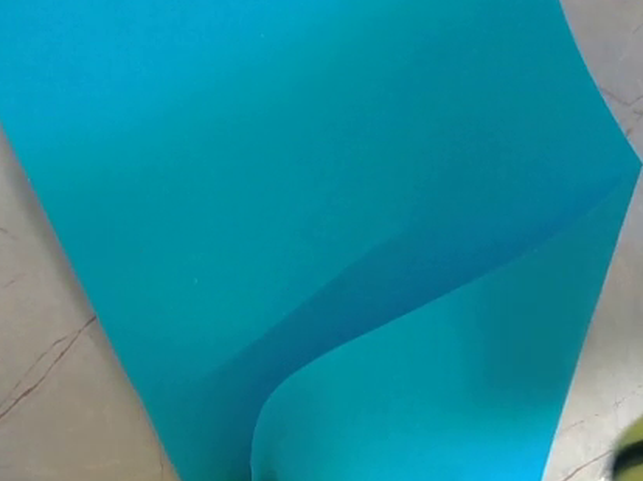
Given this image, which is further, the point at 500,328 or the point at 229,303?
the point at 500,328

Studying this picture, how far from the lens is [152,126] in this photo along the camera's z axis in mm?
83

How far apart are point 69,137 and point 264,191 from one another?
2.8 centimetres

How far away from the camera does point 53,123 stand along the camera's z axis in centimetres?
7.8

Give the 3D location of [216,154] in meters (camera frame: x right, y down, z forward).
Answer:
(-0.015, -0.012, 0.087)

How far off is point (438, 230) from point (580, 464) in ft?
0.186

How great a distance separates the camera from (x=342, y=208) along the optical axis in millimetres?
96

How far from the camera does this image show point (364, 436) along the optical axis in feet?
0.314

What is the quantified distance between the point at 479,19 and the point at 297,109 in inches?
1.46

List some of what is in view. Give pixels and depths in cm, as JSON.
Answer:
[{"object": "sheet", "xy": [295, 152], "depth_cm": 9.2}]

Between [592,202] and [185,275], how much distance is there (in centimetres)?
7.7

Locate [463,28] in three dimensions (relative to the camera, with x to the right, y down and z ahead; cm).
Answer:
(2.3, -3.4, 10.6)

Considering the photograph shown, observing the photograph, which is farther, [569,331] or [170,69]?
[569,331]

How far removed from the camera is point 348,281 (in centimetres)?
9.6

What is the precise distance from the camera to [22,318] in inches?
3.05

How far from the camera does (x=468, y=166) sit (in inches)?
4.17

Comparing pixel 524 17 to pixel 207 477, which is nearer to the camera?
pixel 207 477

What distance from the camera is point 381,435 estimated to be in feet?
0.319
